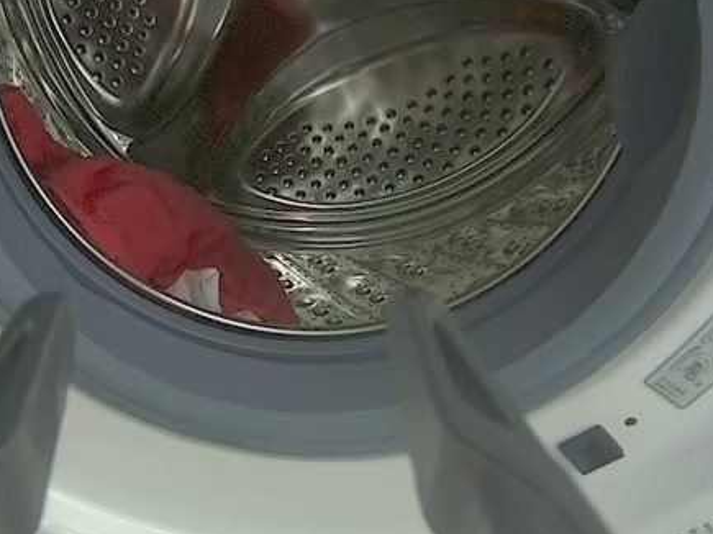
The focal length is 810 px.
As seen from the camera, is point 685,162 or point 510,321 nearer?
point 685,162

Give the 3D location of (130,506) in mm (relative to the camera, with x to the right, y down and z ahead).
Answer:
(-122, 130, 421)

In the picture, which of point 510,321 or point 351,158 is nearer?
point 510,321

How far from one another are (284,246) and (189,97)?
162mm

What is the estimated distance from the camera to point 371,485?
41.4 centimetres

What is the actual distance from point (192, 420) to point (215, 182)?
40.1 centimetres

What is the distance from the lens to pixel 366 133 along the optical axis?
2.440 feet

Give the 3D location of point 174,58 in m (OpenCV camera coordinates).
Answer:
(-0.161, -0.183, 0.693)

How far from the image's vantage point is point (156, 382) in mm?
382

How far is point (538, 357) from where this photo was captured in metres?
0.371

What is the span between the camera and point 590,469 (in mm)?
402

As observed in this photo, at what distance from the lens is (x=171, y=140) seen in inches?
29.02

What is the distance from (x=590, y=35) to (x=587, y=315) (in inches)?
16.42

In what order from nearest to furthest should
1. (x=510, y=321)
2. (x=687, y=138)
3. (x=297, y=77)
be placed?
(x=687, y=138) → (x=510, y=321) → (x=297, y=77)

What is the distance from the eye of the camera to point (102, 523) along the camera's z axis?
41.8 cm

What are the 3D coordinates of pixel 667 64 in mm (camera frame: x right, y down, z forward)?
(119, -78, 330)

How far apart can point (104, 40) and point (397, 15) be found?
25.4 centimetres

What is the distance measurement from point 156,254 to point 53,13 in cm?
27.7

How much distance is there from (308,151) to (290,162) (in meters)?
0.021

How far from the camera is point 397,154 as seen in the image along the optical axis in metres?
0.757

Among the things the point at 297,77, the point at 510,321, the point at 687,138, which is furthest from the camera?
the point at 297,77

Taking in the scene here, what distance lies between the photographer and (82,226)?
1.513ft

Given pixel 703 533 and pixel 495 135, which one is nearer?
pixel 703 533
